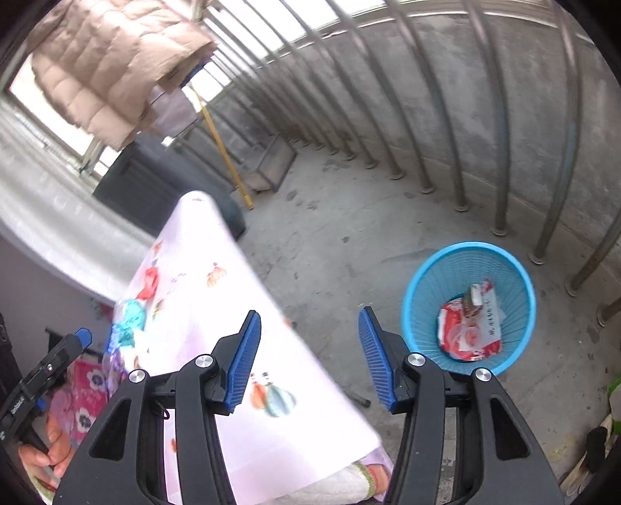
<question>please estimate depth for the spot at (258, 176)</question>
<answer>approximately 47.6 in</answer>
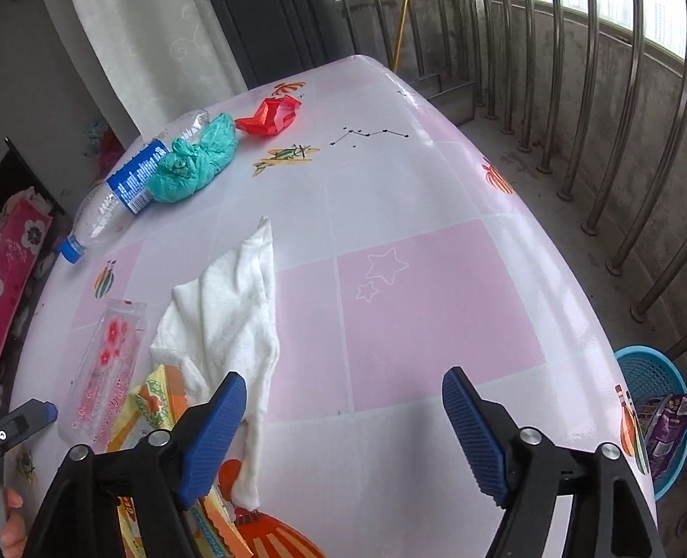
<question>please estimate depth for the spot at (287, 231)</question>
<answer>approximately 8.7 in</answer>
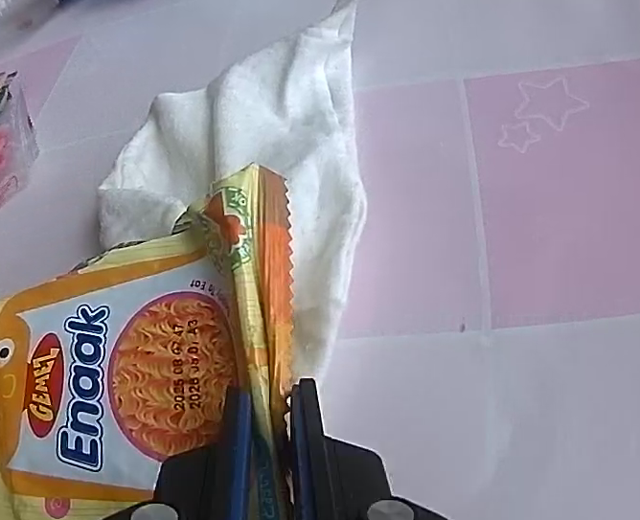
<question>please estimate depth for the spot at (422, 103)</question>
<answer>approximately 7.8 in</answer>
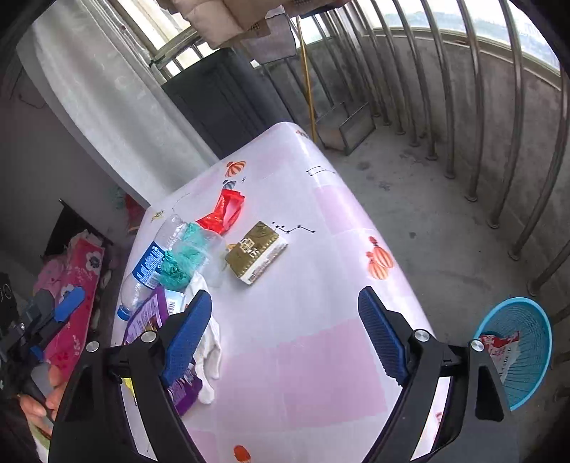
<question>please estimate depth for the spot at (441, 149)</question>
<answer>approximately 30.3 in</answer>
